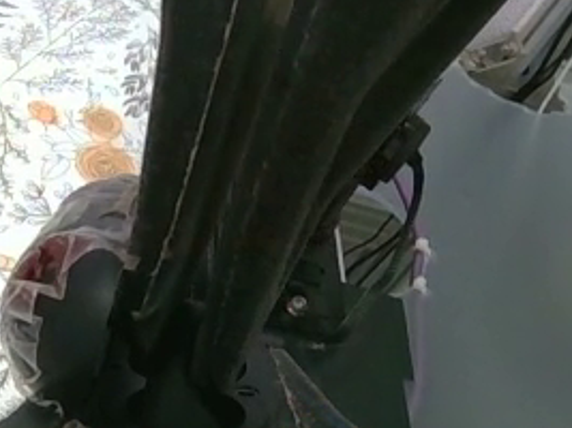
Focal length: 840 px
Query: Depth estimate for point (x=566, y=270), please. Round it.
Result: I'd say 26 inches.
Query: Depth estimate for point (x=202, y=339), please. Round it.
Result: I'd say 4 inches.
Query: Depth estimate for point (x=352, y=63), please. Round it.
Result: I'd say 3 inches.
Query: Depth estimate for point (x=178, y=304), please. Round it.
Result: I'd say 4 inches.
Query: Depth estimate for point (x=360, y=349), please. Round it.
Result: I'd say 20 inches.
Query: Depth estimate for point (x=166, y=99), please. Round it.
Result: I'd say 3 inches.
